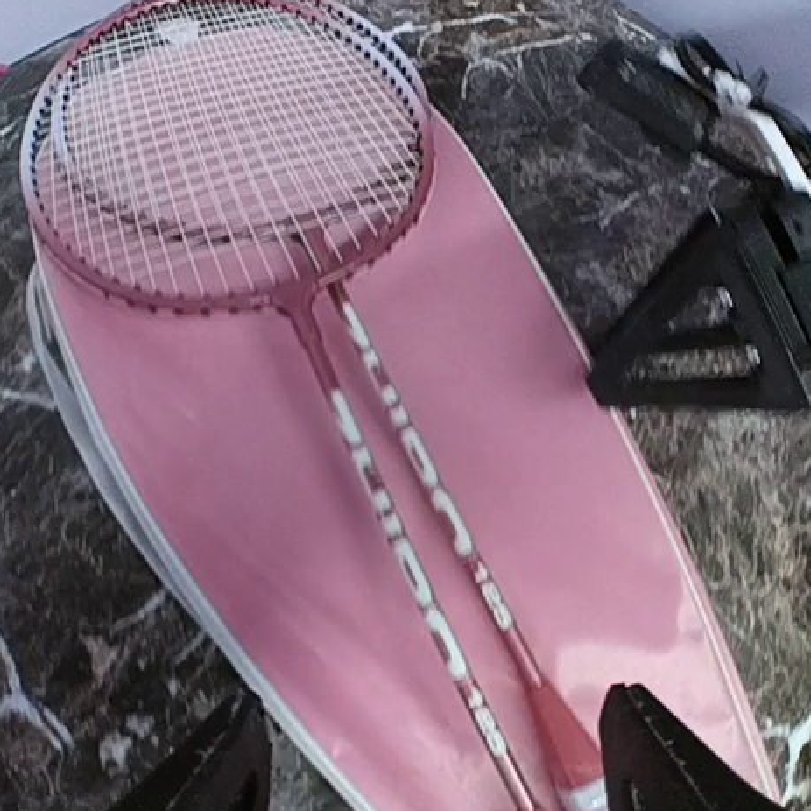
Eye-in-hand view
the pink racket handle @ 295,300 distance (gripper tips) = 18.0 cm
